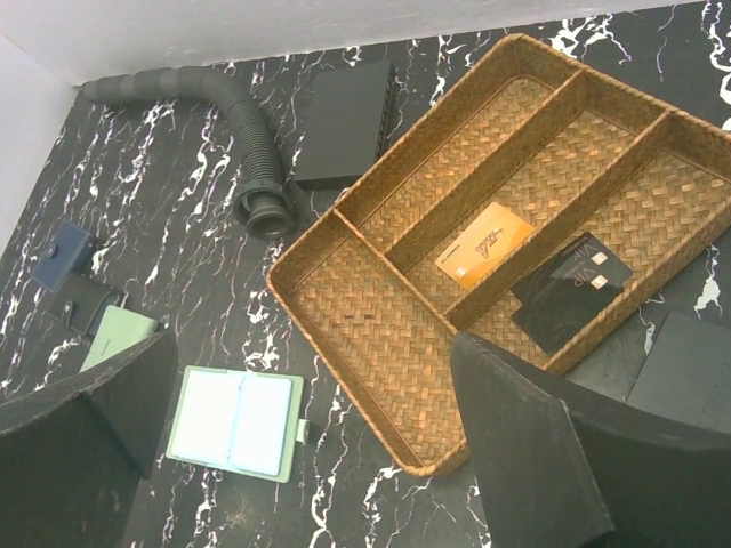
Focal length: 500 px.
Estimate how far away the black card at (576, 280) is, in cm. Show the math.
Actual span ≈ 10.2 cm
Edges: (523, 330), (610, 250)
Span in the image = √((610 - 523)² + (330 - 250)²) = 118 px
Distance from the camera = focal length · actual span / span in the image = 500 · 10.2 / 118 = 43.2 cm
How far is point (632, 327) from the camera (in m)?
0.402
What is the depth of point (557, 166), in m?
0.476
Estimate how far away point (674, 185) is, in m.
0.424
